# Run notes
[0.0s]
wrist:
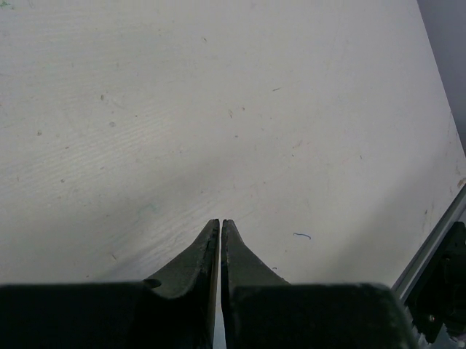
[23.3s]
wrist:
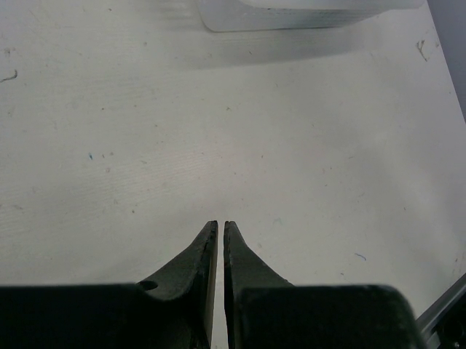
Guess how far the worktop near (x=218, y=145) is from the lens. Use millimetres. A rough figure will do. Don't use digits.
three hundred twenty-two millimetres

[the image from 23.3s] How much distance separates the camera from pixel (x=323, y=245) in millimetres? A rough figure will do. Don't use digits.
three hundred seventy-one millimetres

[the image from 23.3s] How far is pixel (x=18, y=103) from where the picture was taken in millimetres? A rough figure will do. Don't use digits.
two hundred thirty-eight millimetres

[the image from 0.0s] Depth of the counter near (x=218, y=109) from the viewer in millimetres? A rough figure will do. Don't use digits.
two hundred thirty-eight millimetres

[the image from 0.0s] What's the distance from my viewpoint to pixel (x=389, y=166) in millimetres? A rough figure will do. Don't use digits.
three hundred seventy-two millimetres

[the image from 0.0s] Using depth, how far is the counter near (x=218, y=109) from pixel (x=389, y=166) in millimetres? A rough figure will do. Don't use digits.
two hundred fifty-eight millimetres

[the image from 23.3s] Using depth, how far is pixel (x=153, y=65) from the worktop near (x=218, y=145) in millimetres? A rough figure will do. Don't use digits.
one hundred nine millimetres

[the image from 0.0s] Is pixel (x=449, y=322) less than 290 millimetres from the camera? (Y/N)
N

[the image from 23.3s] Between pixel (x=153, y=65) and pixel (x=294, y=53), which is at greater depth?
pixel (x=294, y=53)

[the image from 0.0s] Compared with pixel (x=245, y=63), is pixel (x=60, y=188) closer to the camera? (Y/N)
Y

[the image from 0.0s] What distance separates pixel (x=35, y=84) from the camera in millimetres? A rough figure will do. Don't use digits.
one hundred sixty-nine millimetres

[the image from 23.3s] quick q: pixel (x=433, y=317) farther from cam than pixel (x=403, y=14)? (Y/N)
N

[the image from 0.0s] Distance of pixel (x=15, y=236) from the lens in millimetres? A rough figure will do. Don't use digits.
one hundred fifty-six millimetres

